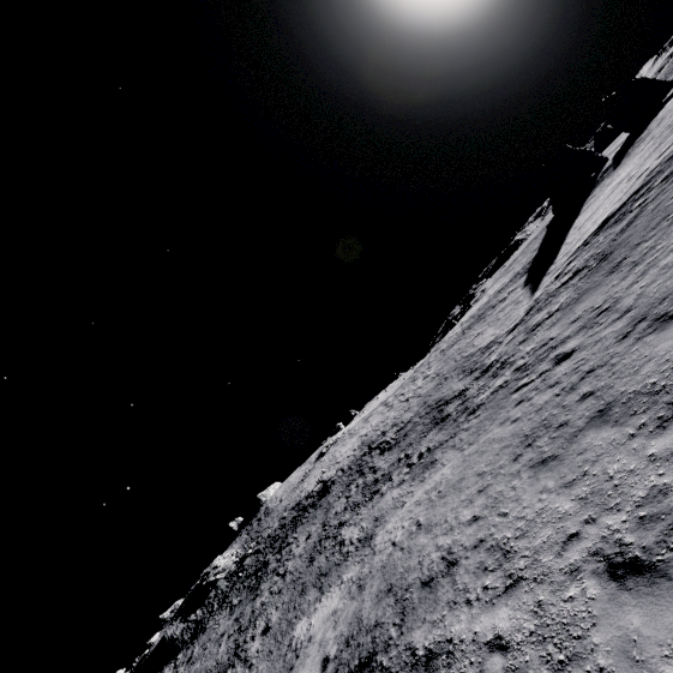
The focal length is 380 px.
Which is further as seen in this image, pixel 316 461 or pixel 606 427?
pixel 316 461

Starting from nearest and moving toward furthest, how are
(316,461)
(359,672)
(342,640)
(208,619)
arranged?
(359,672) → (342,640) → (208,619) → (316,461)

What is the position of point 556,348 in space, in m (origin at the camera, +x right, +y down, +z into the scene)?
(7.81, 0.42, 13.94)

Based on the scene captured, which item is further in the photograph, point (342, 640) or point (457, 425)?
point (457, 425)

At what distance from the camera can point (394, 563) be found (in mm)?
12866

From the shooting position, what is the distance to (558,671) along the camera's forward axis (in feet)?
15.9

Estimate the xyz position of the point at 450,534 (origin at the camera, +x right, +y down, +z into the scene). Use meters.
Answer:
(3.09, 5.38, 10.66)

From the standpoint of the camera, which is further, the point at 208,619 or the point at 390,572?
the point at 208,619

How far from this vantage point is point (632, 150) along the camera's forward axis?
32436mm

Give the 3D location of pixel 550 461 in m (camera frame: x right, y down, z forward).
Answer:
(4.78, 2.79, 8.82)

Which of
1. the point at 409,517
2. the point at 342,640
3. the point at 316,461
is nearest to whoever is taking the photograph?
the point at 342,640

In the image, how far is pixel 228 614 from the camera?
35.0 m

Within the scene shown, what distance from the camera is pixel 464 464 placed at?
44.8 ft

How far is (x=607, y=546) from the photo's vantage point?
18.4 ft

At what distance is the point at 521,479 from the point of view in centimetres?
939

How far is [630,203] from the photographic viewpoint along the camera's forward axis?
18965mm

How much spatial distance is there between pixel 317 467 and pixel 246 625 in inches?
1082

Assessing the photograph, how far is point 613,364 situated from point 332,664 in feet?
37.5

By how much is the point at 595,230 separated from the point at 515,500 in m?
19.3

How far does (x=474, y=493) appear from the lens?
36.7 ft

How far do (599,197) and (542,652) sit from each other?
34.1 m

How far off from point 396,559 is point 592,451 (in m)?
7.92

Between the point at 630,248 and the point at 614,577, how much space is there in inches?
513
